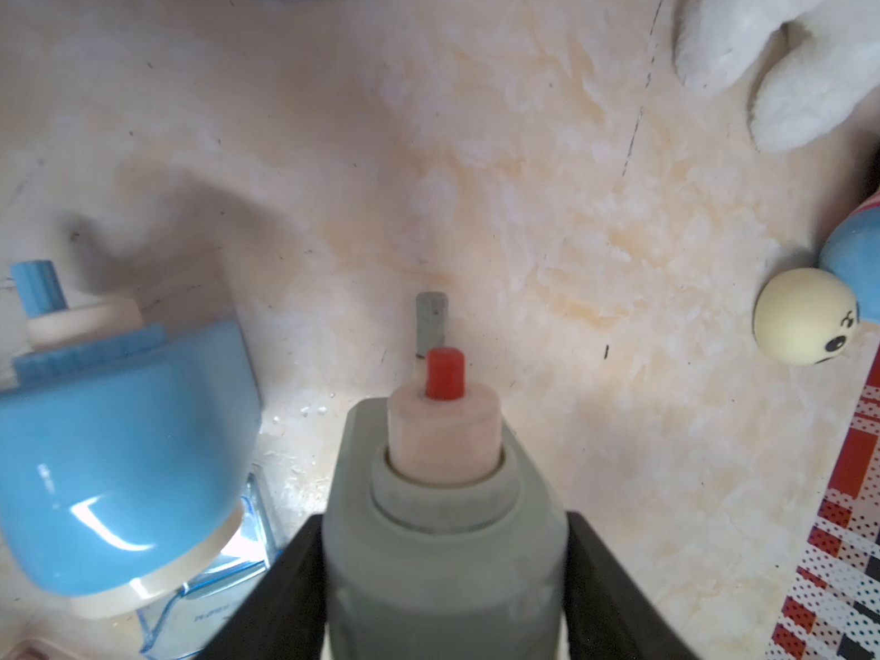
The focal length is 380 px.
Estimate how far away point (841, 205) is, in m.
0.320
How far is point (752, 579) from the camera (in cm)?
34.2
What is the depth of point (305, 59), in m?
0.176
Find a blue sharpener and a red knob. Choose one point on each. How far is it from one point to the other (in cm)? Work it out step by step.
Blue sharpener: pixel (104, 453), depth ≈ 9.8 cm
Red knob: pixel (445, 372), depth ≈ 8.1 cm
Gap in the image plane ≈ 9.1 cm
Depth gap = 9.8 - 8.1 = 1.7 cm
Straight-line distance = √(gap in the image plane² + depth gap²) = √(9.1² + 1.7²) = 9.3 cm
